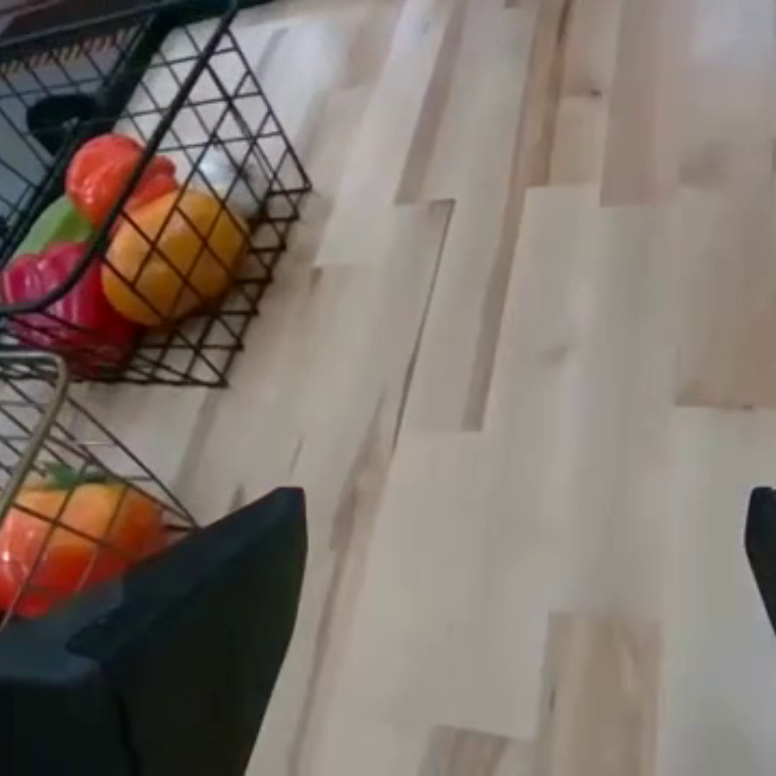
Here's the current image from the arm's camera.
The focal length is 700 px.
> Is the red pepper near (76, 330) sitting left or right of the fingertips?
Left, judging by the image.
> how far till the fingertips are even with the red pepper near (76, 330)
Around 29.4 cm forward.
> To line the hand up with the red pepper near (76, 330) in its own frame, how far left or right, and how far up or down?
Aligning the claw with the red pepper near (76, 330) in the gripper's frame takes 23.8 cm left and 4.8 cm down.
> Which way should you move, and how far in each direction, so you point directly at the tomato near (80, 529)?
Move 17.8 cm left and 10.2 cm down to align with the tomato near (80, 529).
